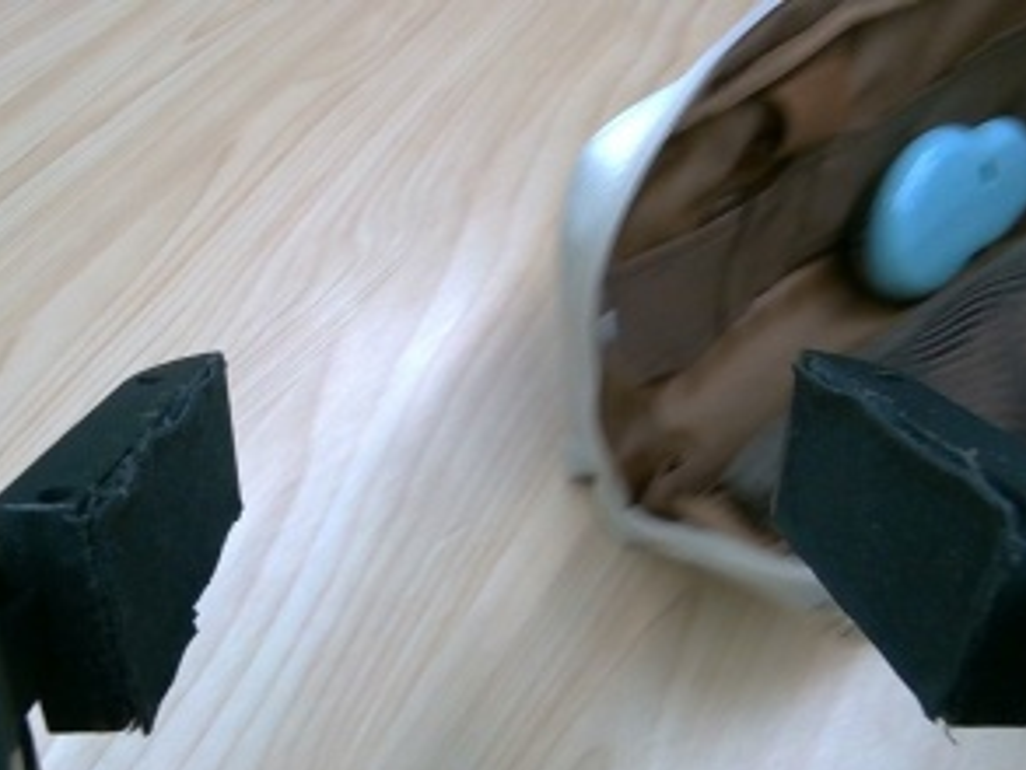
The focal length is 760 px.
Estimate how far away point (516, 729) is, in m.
0.191
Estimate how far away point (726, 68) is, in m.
0.156
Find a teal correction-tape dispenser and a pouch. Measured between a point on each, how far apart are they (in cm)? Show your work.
Teal correction-tape dispenser: pixel (968, 176), depth ≈ 22.7 cm
Pouch: pixel (730, 173), depth ≈ 17.9 cm
Offset across the image ≈ 9.1 cm
Depth offset = 22.7 - 17.9 = 4.8 cm
Distance = sqrt(offset across the image^2 + depth offset^2) = sqrt(9.1^2 + 4.8^2) = 10.3 cm
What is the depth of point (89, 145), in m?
0.305
